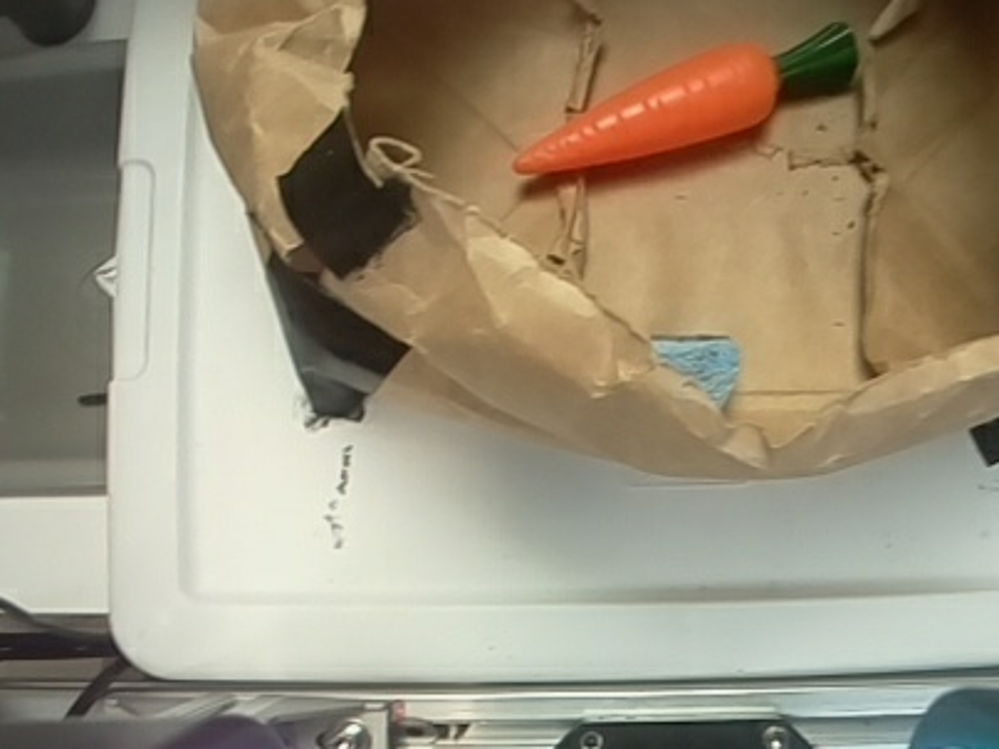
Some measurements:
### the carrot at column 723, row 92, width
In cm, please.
2.6 cm wide.

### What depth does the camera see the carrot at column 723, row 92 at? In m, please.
Somewhere near 0.269 m.

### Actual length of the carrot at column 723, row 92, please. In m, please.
It comes to about 0.119 m.

